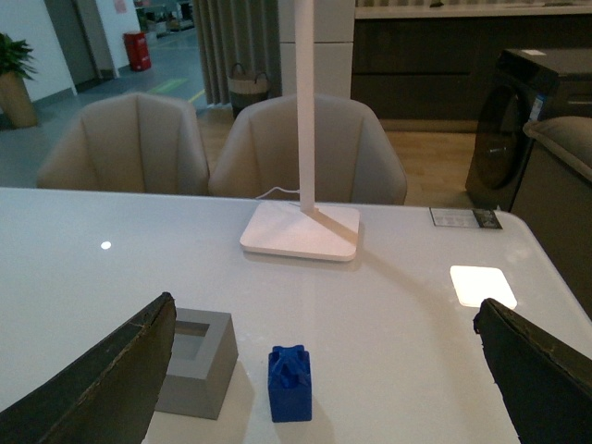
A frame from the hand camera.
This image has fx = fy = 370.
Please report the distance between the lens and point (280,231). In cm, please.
That's 70 centimeters.
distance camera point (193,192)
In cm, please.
About 98 centimeters.
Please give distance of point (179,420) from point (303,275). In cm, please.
Approximately 30 centimeters.
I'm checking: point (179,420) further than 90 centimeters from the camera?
no
